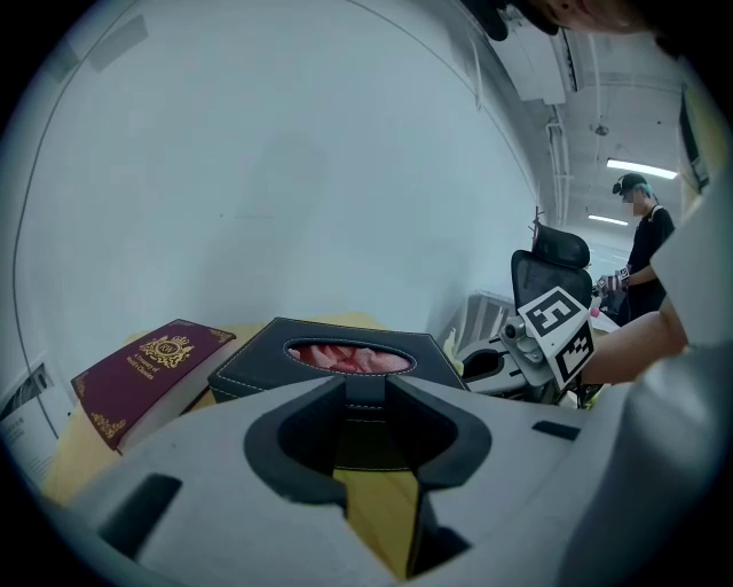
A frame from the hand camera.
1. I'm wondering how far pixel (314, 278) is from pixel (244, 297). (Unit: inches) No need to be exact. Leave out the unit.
8
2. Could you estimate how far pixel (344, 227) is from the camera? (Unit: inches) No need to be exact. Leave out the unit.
19
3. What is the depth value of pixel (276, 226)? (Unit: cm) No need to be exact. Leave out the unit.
39
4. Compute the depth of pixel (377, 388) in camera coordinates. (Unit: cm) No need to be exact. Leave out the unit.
12
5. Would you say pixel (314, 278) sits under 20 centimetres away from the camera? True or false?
False
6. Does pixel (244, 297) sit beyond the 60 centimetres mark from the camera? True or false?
False
